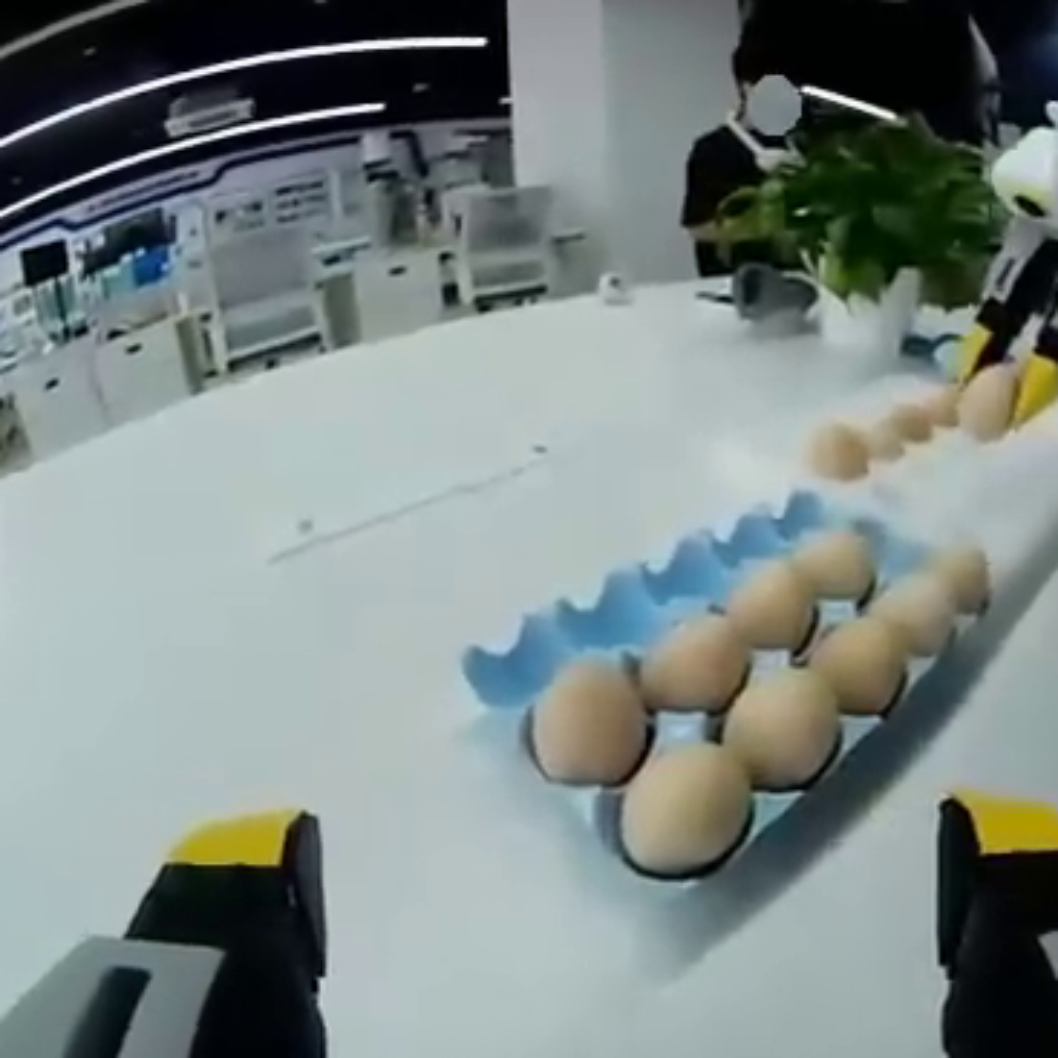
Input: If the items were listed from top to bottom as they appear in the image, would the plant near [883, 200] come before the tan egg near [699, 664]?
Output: Yes.
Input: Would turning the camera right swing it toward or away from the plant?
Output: Toward.
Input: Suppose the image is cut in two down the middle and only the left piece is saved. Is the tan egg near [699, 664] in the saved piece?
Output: No.
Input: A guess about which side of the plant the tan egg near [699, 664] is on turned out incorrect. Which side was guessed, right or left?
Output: Right.
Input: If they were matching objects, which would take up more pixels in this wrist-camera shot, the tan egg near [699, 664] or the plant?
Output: The tan egg.
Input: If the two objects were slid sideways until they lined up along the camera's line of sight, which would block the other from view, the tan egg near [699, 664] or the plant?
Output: The tan egg.
